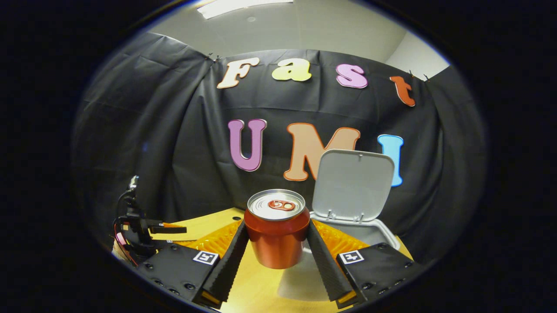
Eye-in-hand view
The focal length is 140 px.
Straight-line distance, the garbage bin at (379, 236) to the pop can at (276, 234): 29 centimetres.
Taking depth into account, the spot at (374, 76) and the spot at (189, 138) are 124 centimetres apart.
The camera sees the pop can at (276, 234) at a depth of 10 centimetres.
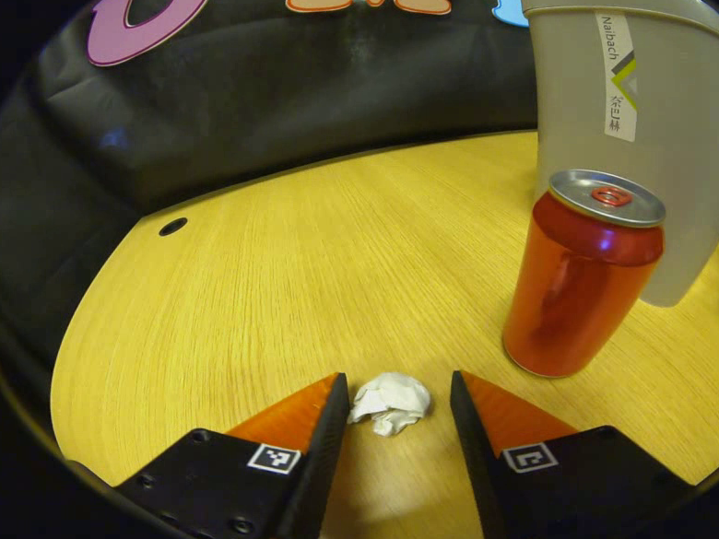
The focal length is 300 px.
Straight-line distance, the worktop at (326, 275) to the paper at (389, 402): 13 centimetres.
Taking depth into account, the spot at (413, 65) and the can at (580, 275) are 50 centimetres apart.
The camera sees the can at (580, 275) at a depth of 8 centimetres.
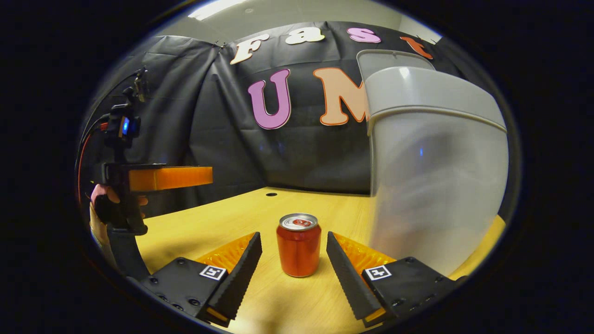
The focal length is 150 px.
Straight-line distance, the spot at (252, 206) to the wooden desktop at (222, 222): 18 centimetres.
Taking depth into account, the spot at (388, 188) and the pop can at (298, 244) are 12 centimetres apart.
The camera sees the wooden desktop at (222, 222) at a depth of 37 centimetres.
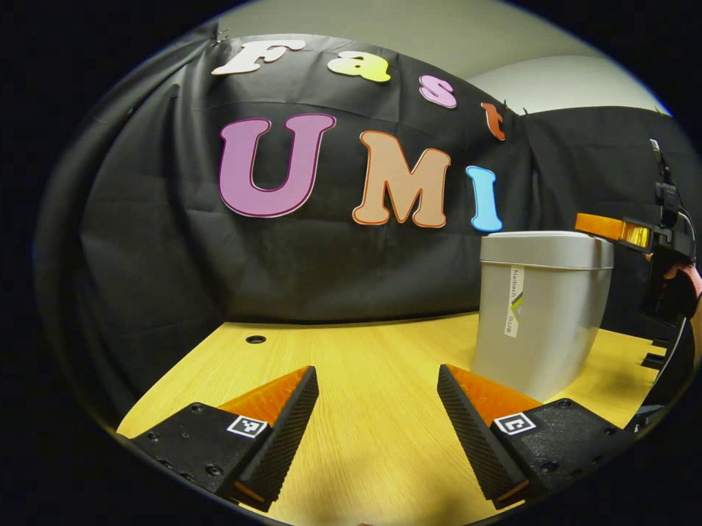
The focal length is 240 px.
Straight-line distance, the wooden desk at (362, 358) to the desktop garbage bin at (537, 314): 35 centimetres.
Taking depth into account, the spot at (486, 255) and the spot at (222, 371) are 52 centimetres apart.
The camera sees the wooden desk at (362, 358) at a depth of 44 centimetres.
